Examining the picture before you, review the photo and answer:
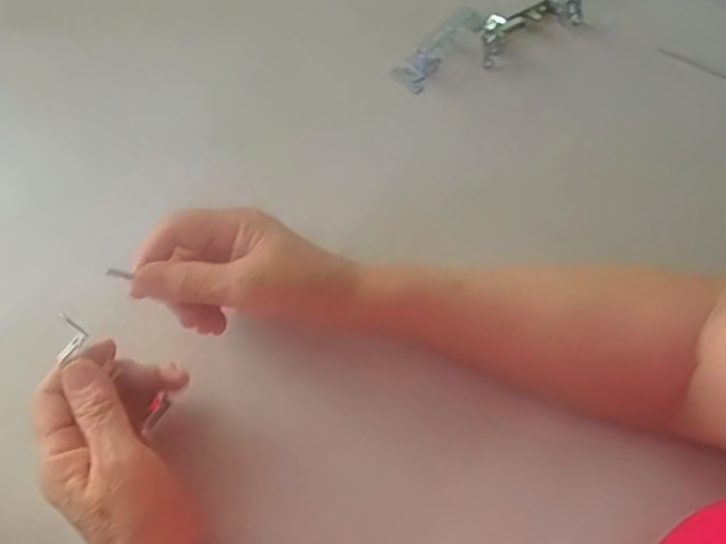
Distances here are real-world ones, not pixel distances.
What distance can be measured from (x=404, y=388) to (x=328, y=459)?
0.239 ft

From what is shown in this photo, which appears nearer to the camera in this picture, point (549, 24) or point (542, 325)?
point (542, 325)

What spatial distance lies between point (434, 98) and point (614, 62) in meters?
0.168

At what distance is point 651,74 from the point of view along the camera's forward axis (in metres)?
0.558

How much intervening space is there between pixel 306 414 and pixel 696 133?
43.7cm

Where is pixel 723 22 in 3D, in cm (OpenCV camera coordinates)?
(32.0, -22.3, 57.1)

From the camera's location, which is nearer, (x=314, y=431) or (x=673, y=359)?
(x=673, y=359)

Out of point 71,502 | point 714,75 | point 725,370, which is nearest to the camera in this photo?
point 71,502

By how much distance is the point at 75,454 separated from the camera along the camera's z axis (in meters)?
0.329

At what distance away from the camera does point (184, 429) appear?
1.327 ft

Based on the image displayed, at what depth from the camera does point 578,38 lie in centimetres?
55.1

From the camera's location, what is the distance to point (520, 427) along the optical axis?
419mm

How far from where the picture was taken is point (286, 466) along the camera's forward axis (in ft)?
1.402

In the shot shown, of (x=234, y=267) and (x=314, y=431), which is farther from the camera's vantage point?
(x=314, y=431)

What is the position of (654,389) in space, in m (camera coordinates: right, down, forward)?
(0.174, 0.070, 0.382)

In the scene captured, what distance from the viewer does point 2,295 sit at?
482mm

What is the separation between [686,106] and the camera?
568 millimetres

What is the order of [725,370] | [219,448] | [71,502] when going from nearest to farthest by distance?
1. [71,502]
2. [725,370]
3. [219,448]

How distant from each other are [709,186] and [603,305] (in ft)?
1.087

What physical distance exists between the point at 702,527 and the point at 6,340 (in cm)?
47.5

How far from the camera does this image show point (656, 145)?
60.3cm

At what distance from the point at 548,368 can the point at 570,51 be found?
309 millimetres

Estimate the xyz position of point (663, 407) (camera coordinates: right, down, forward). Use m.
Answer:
(0.180, 0.082, 0.384)
